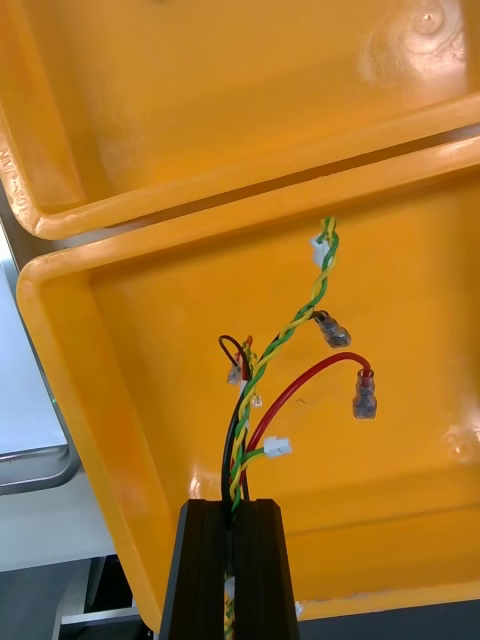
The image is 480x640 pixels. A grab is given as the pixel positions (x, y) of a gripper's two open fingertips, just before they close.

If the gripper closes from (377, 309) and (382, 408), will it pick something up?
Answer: No

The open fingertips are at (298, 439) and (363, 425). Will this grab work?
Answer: No

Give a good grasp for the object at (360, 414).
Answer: [[338, 387], [390, 386]]

